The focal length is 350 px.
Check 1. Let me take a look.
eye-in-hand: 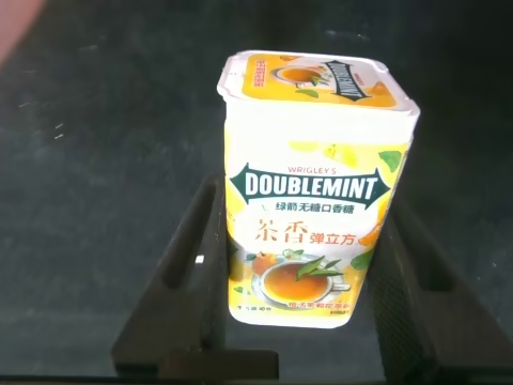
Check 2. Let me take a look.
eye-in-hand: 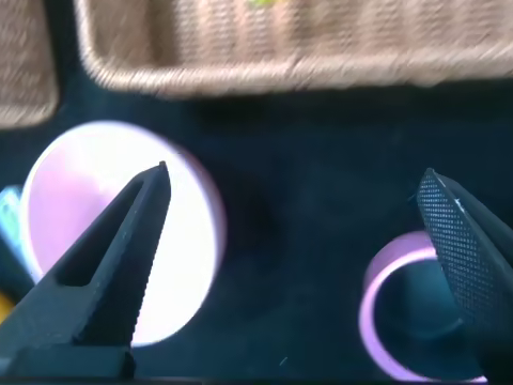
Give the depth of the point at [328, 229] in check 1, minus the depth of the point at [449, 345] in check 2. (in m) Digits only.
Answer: -0.139
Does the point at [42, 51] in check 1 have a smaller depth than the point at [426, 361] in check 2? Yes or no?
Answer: Yes
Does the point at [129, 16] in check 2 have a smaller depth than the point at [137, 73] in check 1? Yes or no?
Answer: No
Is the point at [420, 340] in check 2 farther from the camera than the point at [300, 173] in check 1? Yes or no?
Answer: Yes
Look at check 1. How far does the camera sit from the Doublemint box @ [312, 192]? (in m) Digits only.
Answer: 0.096
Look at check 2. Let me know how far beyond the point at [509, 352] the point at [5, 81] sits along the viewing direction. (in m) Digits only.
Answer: 0.190
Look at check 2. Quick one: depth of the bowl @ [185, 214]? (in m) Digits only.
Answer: 0.286
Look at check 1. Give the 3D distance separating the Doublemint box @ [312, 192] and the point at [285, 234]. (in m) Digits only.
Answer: 0.017
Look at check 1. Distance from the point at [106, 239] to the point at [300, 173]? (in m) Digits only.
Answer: 0.118
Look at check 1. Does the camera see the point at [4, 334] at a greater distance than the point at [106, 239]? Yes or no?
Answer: Yes
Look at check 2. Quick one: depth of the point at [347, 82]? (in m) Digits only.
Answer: 0.242
